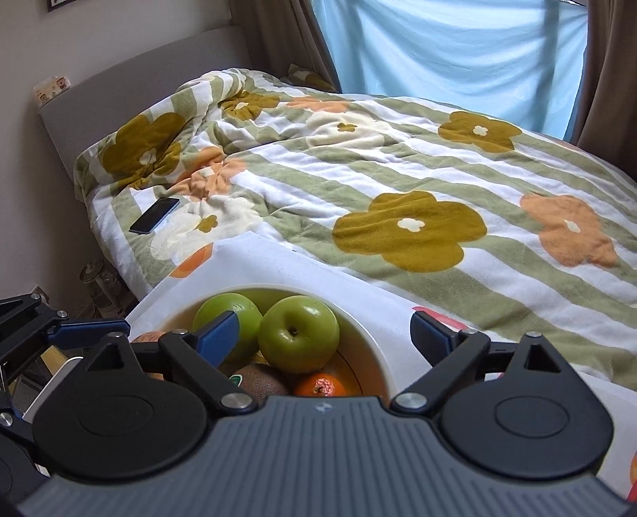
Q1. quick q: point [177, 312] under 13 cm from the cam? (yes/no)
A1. No

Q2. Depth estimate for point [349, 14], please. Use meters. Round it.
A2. 1.10 m

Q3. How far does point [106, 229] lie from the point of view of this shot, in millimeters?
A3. 646 mm

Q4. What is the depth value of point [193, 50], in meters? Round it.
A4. 1.02 m

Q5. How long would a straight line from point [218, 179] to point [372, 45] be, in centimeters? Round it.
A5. 101 cm

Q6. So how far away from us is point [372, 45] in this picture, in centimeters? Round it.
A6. 117 cm

